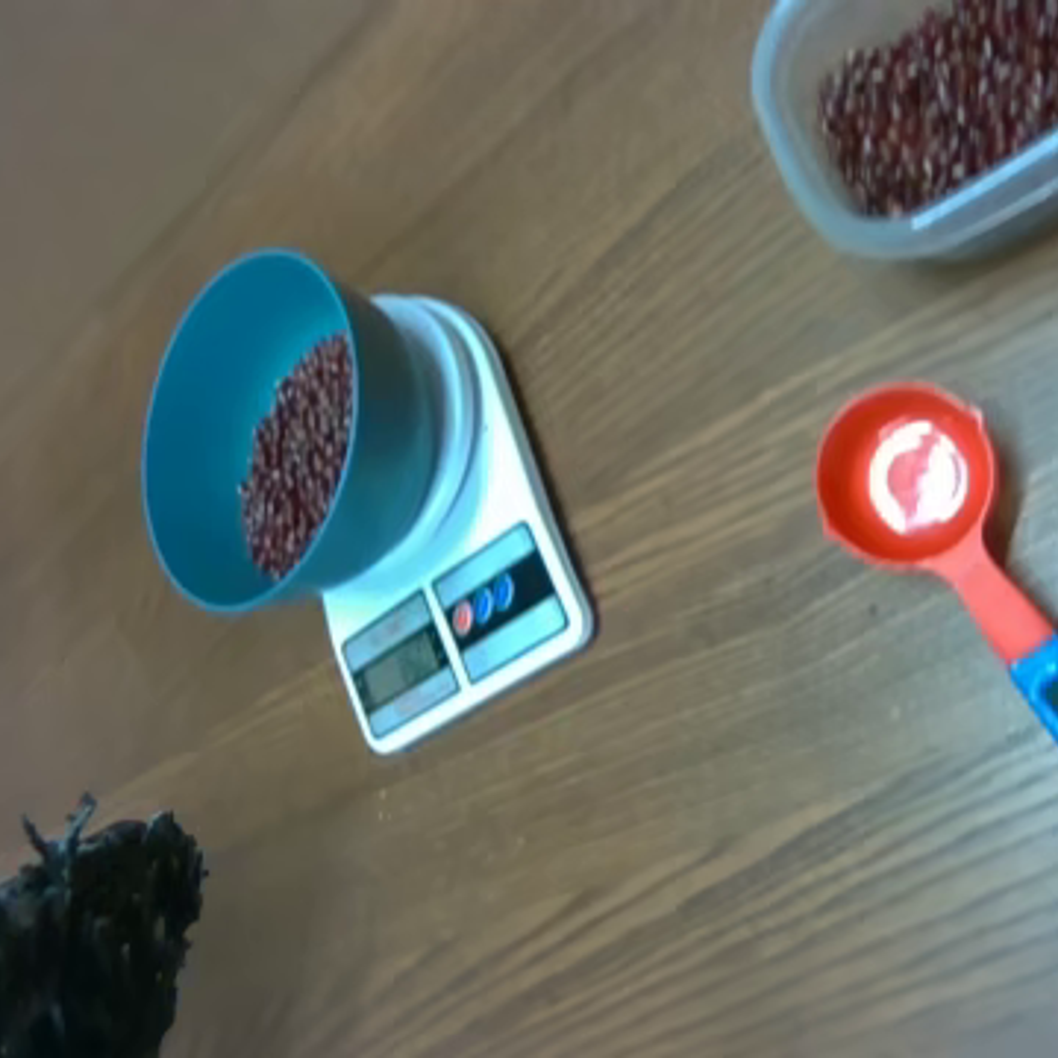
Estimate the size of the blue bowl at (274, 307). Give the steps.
Physical size ≈ 16.1 cm
Opposite edges: (289, 251), (289, 601)
Size in pixels = 601 − 251 = 350 px
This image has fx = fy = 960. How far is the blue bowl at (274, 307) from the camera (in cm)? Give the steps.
Distance = focal length × physical size / size in pixels = 960 × 16.1 / 350 = 44.2 cm
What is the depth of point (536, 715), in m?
0.453
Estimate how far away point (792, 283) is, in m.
0.404
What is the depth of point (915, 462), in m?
0.345
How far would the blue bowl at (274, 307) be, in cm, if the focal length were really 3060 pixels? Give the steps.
Distance = focal length × physical size / size in pixels = 3060 × 16.1 / 350 = 140.8 cm
